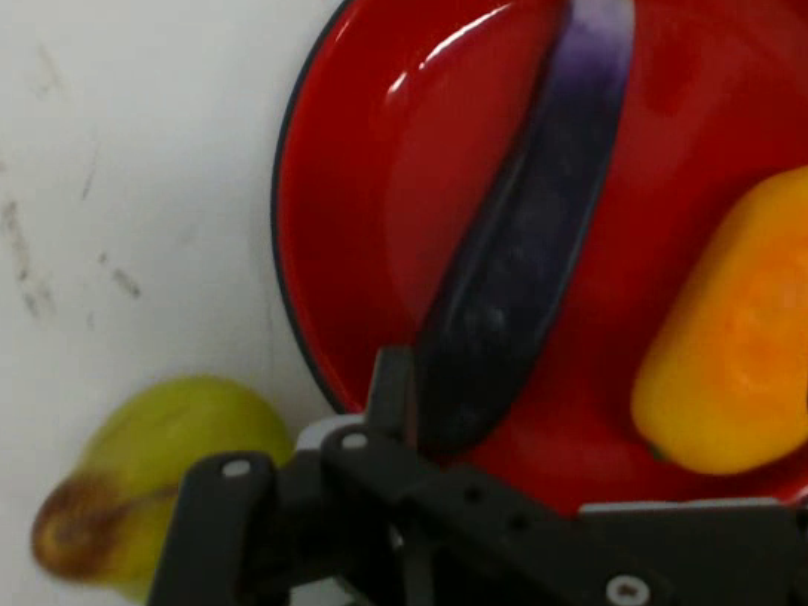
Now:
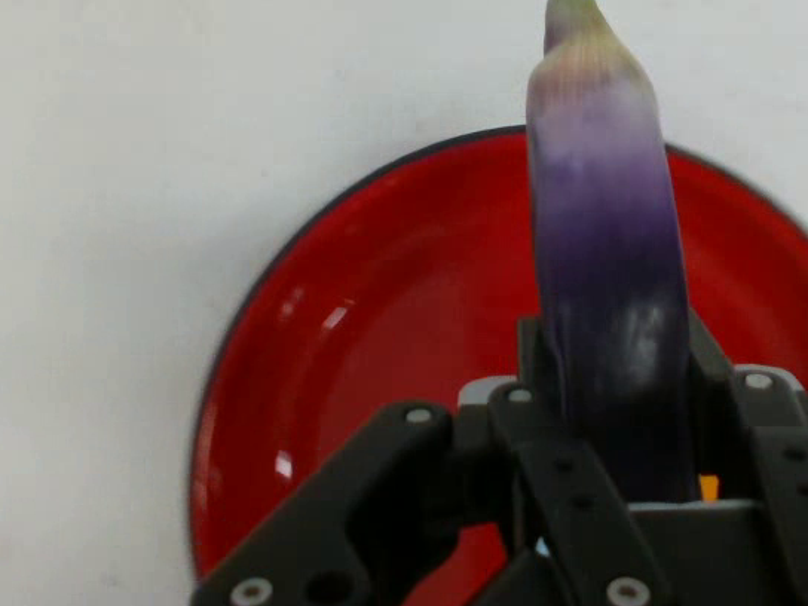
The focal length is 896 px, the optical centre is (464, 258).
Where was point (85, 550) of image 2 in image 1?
[180, 187]
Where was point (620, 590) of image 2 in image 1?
on the gripper
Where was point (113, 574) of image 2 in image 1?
[203, 213]
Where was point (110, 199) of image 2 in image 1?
out of view
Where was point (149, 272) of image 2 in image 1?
out of view
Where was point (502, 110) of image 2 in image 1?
out of view
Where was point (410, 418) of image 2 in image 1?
on the gripper
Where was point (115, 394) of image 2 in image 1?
[234, 53]
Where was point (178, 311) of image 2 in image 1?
out of view
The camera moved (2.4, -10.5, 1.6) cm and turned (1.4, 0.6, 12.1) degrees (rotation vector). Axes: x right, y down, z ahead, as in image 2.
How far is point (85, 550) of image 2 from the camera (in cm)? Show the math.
Same point in image 1: (180, 187)
Lens distortion: small
With the camera's turn undone = (180, 187) rotated by (-1.4, -0.6, -12.1) degrees = (164, 271)
Disparity in y = 271 - 550 = -279 px
Pixels from centre = 271 - 258 = 13 px
Depth = (focal length * move down - pixels from centre * move ahead) / disparity = (896 * (-10.5) - 13 * 1.6) / (-279) = (-9408 - 20.8) / (-279) = -9428.8 / (-279) = 33.8 cm
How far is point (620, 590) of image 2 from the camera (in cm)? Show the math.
Same point in image 1: it moves with the camera, so can't triangulate
Depth by eye ≈ 9.5 cm
